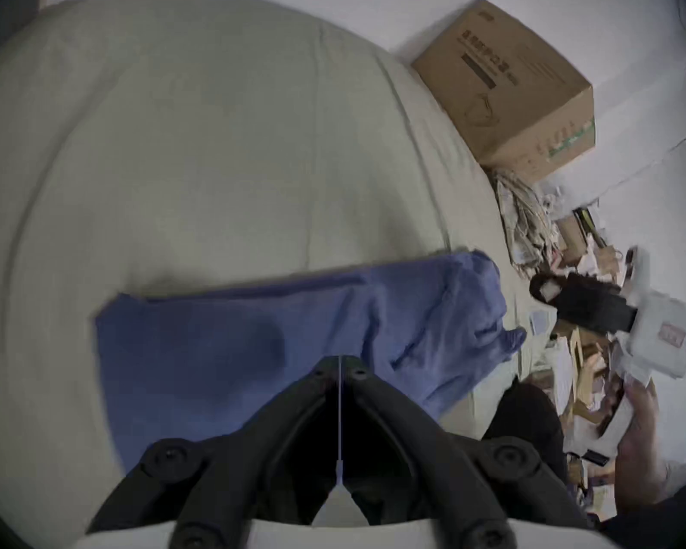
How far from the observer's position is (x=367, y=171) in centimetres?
28.8

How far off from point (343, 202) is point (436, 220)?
6.74 inches

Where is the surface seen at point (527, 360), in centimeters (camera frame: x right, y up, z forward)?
(39.9, -19.4, 41.4)

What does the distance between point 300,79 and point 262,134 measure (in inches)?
6.71

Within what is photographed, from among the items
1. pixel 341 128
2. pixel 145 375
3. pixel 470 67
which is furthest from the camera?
pixel 470 67

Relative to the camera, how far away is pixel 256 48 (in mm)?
268

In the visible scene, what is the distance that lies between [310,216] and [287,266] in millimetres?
56

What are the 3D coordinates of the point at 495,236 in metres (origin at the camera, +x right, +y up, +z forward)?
(0.352, 0.082, 0.491)

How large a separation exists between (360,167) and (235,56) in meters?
0.261

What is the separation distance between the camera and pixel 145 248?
131 mm

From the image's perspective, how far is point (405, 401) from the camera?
0.242ft

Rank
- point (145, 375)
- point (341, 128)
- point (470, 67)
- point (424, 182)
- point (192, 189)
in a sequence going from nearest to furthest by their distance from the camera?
point (145, 375) → point (192, 189) → point (341, 128) → point (424, 182) → point (470, 67)

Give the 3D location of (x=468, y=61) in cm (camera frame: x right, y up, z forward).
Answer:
(48.1, 78.8, 60.2)

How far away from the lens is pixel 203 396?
124 millimetres

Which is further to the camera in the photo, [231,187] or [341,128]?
[341,128]

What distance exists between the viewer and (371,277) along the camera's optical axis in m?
0.225

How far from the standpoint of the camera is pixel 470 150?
0.663 meters

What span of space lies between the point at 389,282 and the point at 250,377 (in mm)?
150

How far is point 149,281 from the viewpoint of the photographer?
5.04 inches

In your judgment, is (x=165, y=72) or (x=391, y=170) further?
(x=391, y=170)

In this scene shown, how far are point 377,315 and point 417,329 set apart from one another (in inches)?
2.13

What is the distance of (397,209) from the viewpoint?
0.969ft

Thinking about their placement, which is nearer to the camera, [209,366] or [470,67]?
[209,366]
